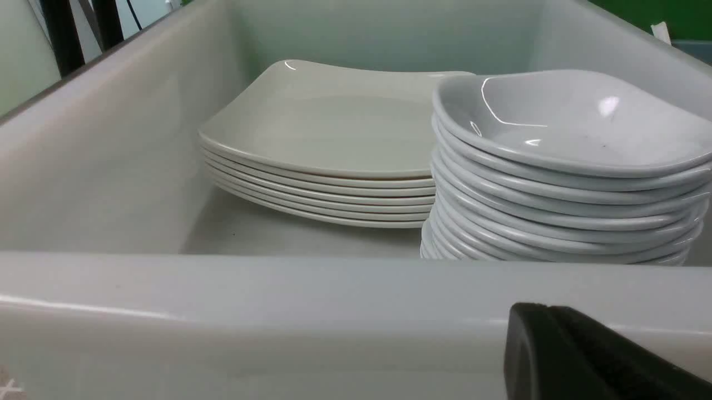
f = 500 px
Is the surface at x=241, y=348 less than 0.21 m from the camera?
Yep
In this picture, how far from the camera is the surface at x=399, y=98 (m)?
Approx. 0.514 m
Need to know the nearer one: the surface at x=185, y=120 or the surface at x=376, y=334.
The surface at x=376, y=334
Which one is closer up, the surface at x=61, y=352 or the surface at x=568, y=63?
The surface at x=61, y=352
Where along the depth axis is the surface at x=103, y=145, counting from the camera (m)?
Approx. 0.296 m
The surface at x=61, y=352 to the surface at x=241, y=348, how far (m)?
Approx. 0.054 m
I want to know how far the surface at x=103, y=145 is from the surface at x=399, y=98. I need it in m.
Approx. 0.300 m
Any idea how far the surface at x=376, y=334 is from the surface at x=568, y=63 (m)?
Approx. 0.451 m
